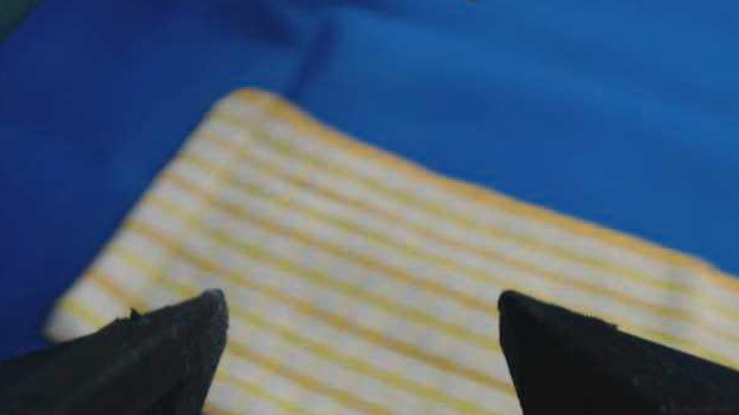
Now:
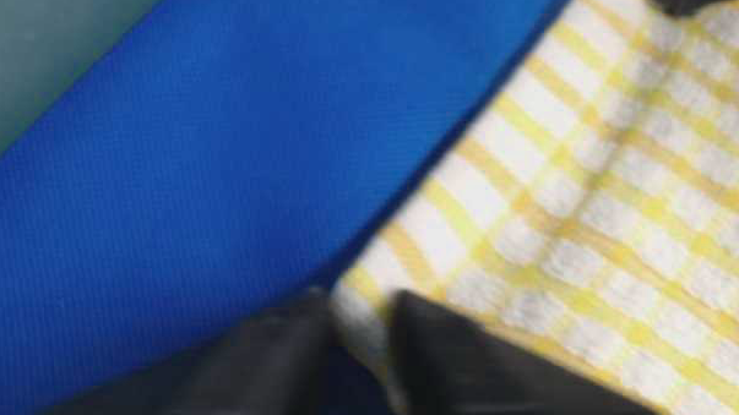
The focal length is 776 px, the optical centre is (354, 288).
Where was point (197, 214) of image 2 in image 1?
out of view
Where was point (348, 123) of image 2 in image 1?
[24, 204]
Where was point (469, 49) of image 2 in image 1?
[98, 154]
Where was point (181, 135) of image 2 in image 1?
out of view
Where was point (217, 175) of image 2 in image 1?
out of view
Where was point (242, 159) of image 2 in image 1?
out of view
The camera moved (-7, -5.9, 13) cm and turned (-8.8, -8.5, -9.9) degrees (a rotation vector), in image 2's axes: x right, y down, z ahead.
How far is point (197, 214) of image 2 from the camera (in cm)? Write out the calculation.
In image 1: out of view, so can't triangulate
Estimated depth ≈ 16.1 cm
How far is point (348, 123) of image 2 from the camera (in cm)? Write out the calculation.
In image 1: (24, 204)
Lens distortion: small
With the camera's turn undone = (24, 204) rotated by (8.8, 8.5, 9.9) degrees = (173, 42)
Shift in x = 173 - 348 = -175 px
Pixels from centre = 173 - 354 = -181 px
Depth = (focal length * move right - pixels from centre * move ahead) / shift = (776 * (-7) - (-181) * 13) / (-175) = (-5432 - (-2353)) / (-175) = -3079 / (-175) = 17.6 cm
